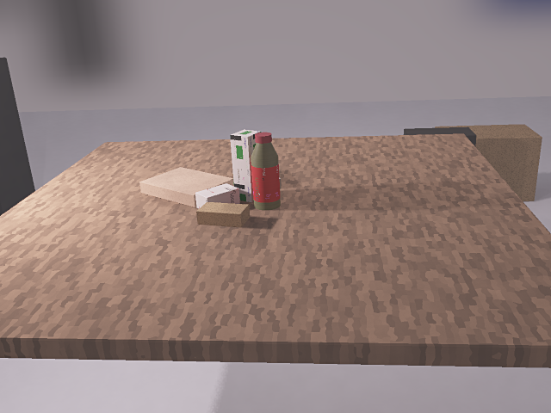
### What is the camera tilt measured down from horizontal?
Roughly 21 deg

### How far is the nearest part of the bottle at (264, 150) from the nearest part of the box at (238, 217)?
Roughly 3.9 cm

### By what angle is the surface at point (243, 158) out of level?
Roughly 90 deg

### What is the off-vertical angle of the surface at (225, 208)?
Roughly 89 deg

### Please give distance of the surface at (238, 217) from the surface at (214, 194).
Roughly 10.2 cm

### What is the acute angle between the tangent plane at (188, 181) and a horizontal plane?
Roughly 0 deg

